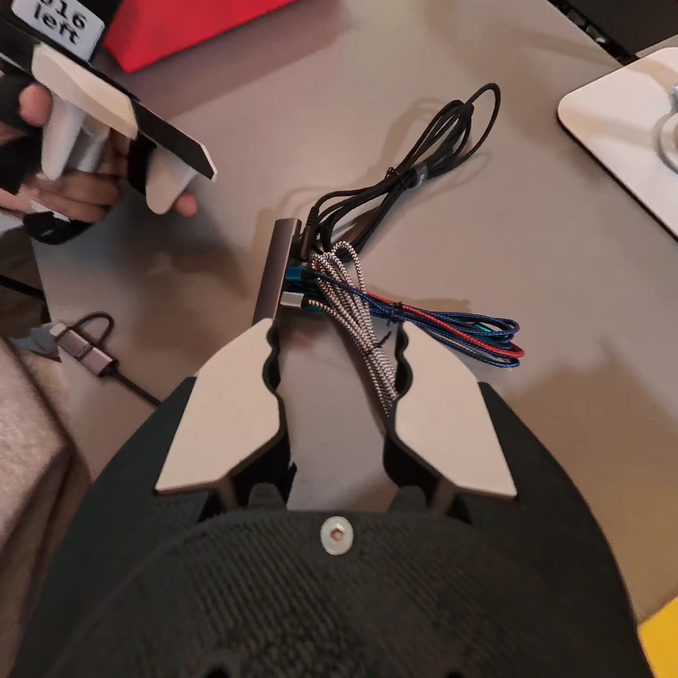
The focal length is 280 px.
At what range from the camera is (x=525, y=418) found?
20.0 cm

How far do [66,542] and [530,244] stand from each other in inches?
11.88

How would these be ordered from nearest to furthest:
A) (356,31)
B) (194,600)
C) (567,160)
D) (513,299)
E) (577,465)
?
1. (194,600)
2. (577,465)
3. (513,299)
4. (567,160)
5. (356,31)

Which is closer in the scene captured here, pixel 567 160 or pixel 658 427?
pixel 658 427

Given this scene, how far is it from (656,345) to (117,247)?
0.437 metres

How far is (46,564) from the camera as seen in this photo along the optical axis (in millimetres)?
186

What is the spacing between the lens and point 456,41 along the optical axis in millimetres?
302

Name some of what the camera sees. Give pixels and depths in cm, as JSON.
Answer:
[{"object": "hub", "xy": [273, 273], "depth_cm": 19.9}, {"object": "counter", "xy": [513, 256], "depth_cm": 23.4}]

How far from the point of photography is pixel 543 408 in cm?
20.1

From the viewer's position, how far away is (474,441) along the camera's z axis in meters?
0.073

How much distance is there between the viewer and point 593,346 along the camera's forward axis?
0.212 meters

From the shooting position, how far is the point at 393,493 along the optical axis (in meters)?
0.190

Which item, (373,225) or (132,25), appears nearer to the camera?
(373,225)

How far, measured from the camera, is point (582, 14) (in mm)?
307

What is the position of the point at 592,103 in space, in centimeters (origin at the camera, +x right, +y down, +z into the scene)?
(23.8, -22.1, 26.8)

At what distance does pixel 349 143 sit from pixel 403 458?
29.4cm

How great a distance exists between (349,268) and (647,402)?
23.4 cm

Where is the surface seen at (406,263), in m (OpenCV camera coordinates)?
(0.056, -0.063, 0.235)
